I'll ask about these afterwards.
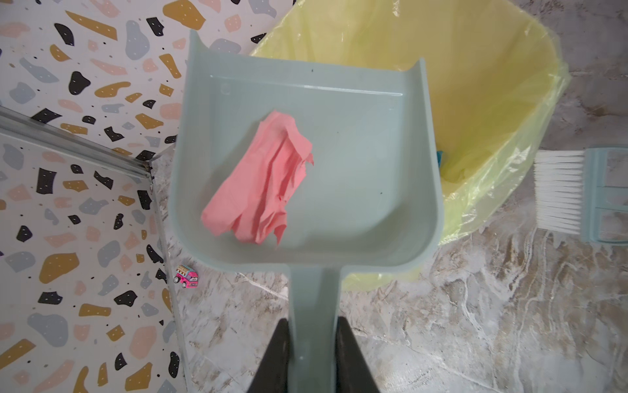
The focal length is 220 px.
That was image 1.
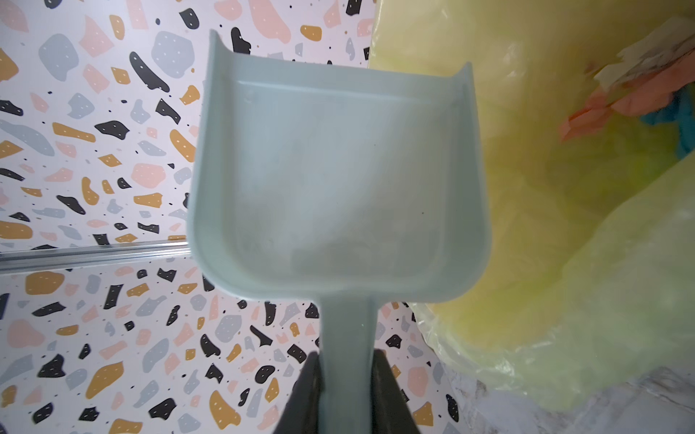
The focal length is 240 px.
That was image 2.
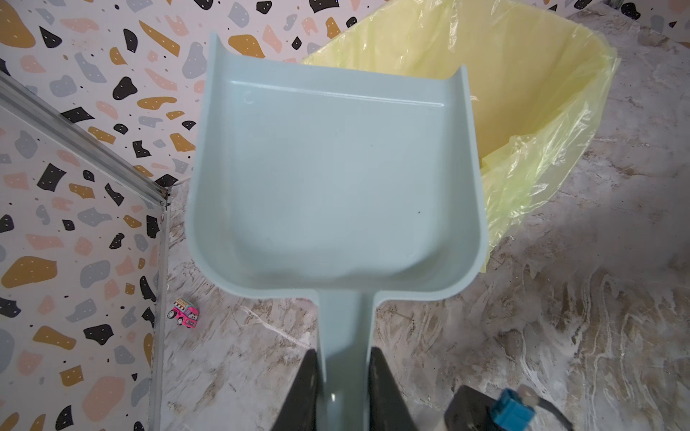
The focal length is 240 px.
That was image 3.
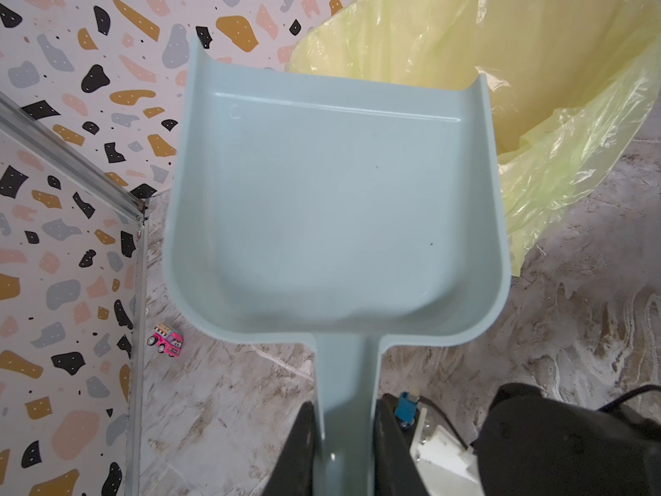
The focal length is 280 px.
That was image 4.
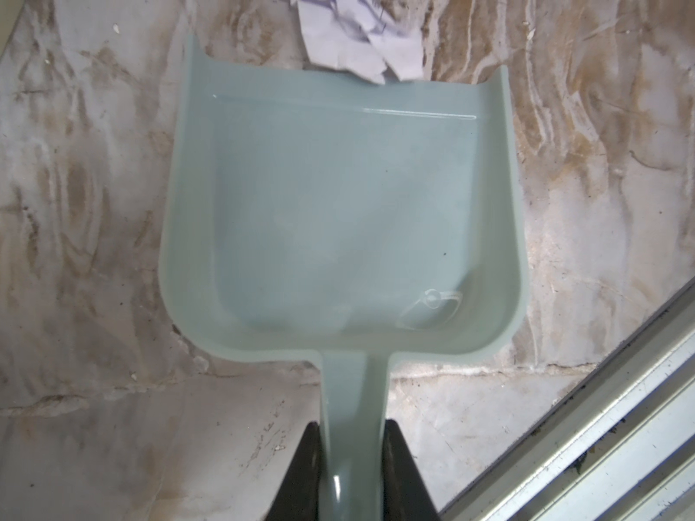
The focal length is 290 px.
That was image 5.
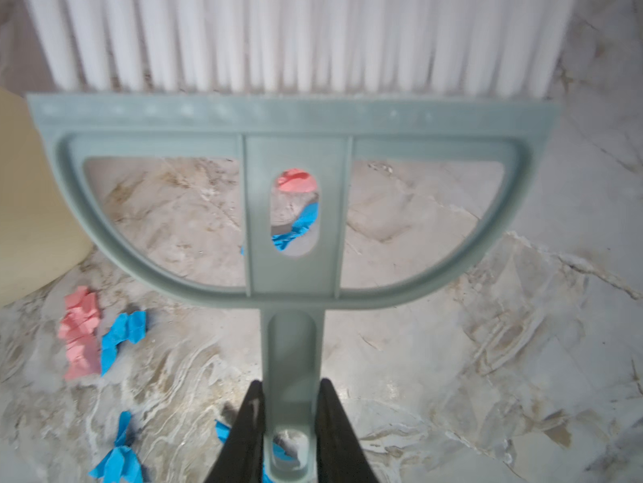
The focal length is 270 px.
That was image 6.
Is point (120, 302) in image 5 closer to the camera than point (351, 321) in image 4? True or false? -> False.
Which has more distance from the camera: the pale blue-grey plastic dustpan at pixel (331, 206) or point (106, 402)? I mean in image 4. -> Point (106, 402).
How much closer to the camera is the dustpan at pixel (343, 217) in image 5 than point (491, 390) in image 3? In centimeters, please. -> 18.9 cm.
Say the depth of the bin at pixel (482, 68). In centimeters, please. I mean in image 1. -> ~17.9 cm.
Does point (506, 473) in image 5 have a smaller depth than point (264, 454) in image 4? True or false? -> True.
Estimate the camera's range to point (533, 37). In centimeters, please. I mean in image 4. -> ~23.8 cm.
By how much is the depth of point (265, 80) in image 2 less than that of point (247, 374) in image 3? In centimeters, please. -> 26.1 cm.
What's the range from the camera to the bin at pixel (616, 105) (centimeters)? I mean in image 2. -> ~23.5 cm.
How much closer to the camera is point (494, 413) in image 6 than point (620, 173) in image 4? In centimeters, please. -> 13.6 cm.
